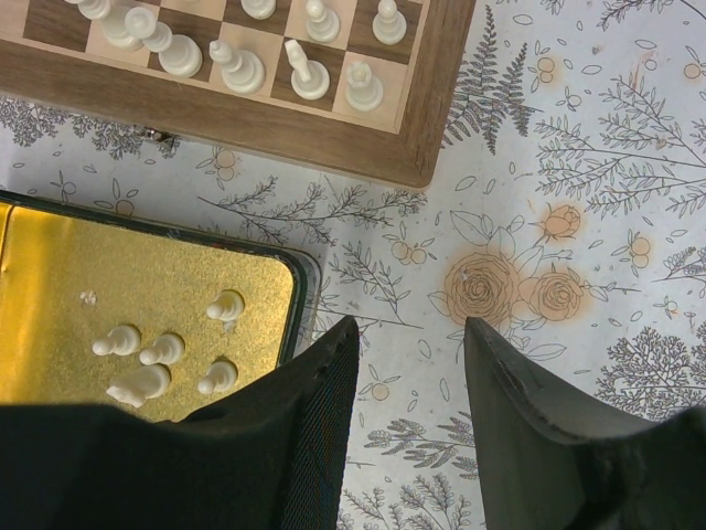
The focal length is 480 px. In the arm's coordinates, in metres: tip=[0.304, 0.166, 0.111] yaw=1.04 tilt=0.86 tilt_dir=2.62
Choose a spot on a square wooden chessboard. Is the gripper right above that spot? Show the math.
Square wooden chessboard: at (25, 49)
Where the gripper would land: (416, 302)
Error right in the picture ≈ -0.187 m
Error up in the picture ≈ 0.125 m
Picture right, in the arm's axes = (cos(yaw), sin(yaw)) = (cos(1.04), sin(1.04)) = (0.506, 0.862)
Picture up, in the arm's axes = (-sin(yaw), cos(yaw)) = (-0.862, 0.506)
Move = error right × picture right + error up × picture up = -0.187 × (0.506, 0.862) + 0.125 × (-0.862, 0.506) = (-0.202, -0.098) m
New position = tip + move = (0.304, 0.166) + (-0.202, -0.098) = (0.102, 0.068) m
Length of the move = √((-0.202)² + (-0.098)²) = 0.225 m
Lined up (within 0.02 m)? 0.225 ≥ 0.02, so no
